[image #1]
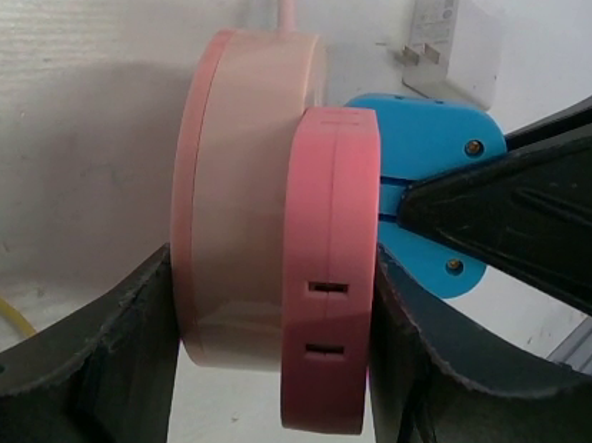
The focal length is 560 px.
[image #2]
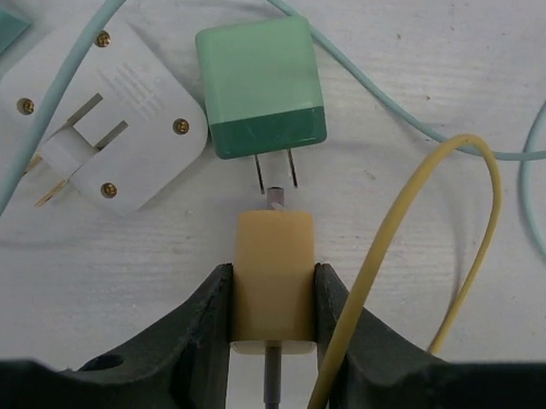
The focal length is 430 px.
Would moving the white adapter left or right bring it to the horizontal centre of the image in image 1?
Left.

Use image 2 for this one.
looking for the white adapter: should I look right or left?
Left.

